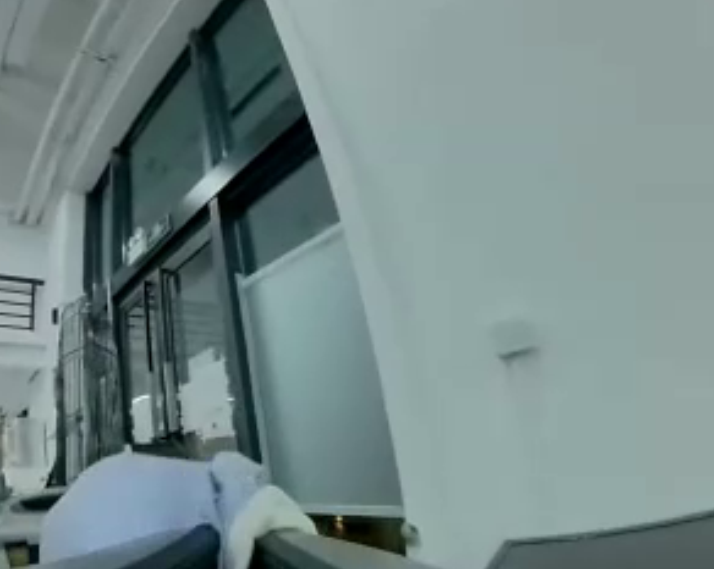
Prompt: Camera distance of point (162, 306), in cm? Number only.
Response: 235.6

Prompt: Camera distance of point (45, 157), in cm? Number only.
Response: 329.3

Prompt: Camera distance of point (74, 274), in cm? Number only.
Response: 334.1

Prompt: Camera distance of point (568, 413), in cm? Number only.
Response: 81.0

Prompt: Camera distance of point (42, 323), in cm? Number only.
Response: 352.0

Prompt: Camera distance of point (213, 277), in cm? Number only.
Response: 212.9

